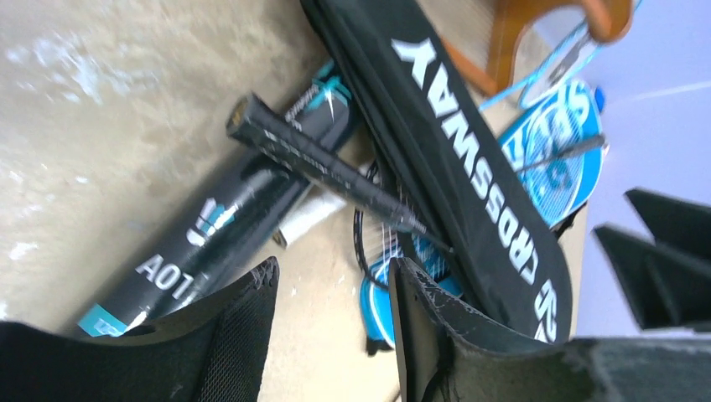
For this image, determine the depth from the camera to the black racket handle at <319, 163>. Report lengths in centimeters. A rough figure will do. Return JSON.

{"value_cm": 25}

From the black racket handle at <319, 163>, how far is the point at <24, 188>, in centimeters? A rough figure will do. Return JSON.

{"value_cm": 18}

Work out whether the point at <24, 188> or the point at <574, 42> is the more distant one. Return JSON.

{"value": "point at <574, 42>"}

